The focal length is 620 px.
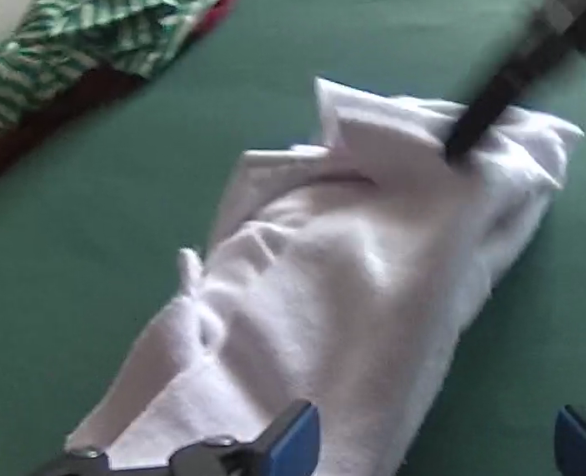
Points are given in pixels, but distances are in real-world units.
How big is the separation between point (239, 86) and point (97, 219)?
6.31 inches

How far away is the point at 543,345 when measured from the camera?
221mm

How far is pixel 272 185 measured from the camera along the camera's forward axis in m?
0.270

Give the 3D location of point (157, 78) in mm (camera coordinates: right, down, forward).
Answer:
(-142, -159, 610)

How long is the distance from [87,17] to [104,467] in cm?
62.1

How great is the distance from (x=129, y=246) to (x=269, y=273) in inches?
8.47

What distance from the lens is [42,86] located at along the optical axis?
0.613 metres

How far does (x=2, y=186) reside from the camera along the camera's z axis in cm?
60.7

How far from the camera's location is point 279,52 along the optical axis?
526 millimetres

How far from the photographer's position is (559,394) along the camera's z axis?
0.203 metres

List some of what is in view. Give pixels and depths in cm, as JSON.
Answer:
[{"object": "green bed sheet", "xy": [0, 278], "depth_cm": 46.7}]

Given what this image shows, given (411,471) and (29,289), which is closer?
(411,471)

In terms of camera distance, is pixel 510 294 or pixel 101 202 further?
pixel 101 202

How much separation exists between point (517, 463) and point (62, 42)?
1.976ft

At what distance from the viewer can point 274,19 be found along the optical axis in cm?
59.3

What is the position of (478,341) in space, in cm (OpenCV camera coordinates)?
(7.2, 4.1, 23.5)

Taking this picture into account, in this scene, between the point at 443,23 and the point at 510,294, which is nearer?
the point at 510,294

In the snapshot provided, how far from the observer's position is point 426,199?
22.5 centimetres
